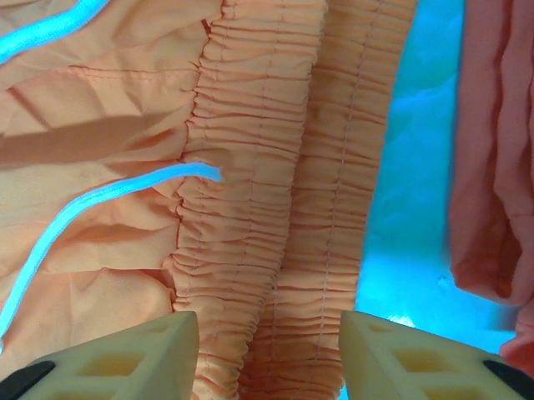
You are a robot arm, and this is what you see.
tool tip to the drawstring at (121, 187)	6.4cm.
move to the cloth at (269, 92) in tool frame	0.0cm to the right, then 5.9cm up, then 4.3cm forward.
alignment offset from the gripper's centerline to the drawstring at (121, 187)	4.8cm to the left, then 3.0cm up.
